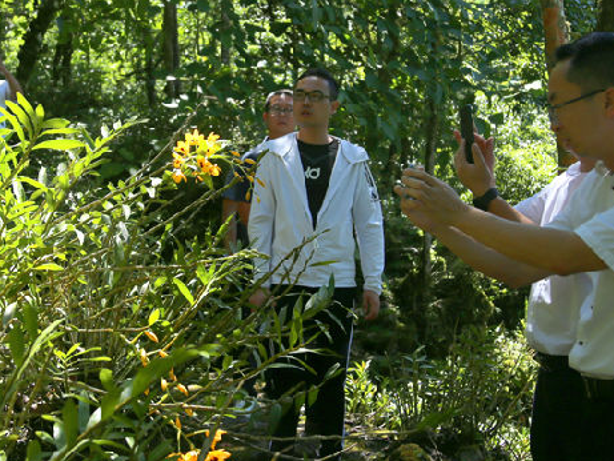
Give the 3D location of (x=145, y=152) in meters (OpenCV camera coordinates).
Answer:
(-1.31, -0.63, 7.83)

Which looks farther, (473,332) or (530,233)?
(473,332)

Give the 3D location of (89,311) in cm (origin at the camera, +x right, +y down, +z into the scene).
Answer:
(-68, 25, 300)

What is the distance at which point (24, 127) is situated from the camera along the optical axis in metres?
2.71

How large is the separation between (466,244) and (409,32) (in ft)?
16.1

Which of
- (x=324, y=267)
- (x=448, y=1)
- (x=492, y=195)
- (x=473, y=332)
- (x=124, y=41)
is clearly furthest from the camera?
(x=124, y=41)

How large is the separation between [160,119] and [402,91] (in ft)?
6.60

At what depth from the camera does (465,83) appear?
24.2 feet

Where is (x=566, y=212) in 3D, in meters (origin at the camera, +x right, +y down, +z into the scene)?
(0.77, -0.05, 2.94)

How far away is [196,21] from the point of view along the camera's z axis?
15.3 m

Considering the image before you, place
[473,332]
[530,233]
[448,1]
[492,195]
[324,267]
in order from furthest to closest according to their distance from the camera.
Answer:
[448,1]
[473,332]
[324,267]
[492,195]
[530,233]

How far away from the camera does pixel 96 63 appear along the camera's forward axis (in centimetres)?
1656

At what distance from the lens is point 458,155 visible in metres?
2.91

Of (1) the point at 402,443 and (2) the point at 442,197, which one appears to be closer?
(2) the point at 442,197

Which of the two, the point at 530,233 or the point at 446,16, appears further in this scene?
the point at 446,16

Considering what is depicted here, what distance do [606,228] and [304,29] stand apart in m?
4.93

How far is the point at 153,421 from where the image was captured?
208 cm

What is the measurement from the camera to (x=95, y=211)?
2.89m

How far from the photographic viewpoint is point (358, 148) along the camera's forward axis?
15.1 ft

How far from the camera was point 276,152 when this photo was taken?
177 inches

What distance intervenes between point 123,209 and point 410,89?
209 inches

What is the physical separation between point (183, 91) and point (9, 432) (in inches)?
255

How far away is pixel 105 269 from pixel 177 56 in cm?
837
